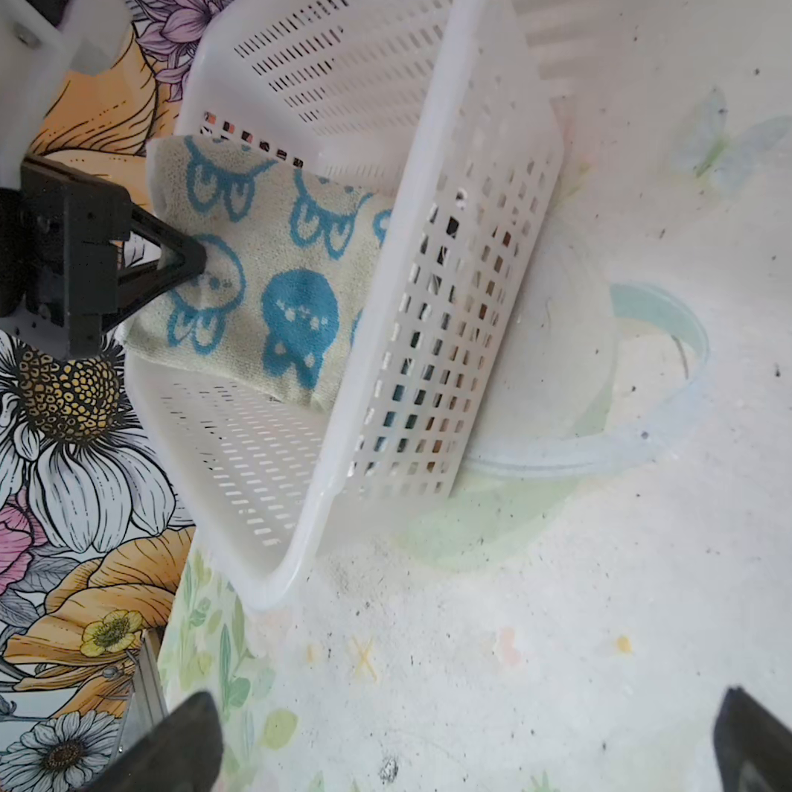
Question: If the towel near <259, 324> were knocked straight sideways toward the farther of the photo's left and right edges, which edge would it head for, left or right?
Answer: right

Question: If the towel near <259, 324> had to be moved to sit on the centre marker, should it go right or left?
Answer: right

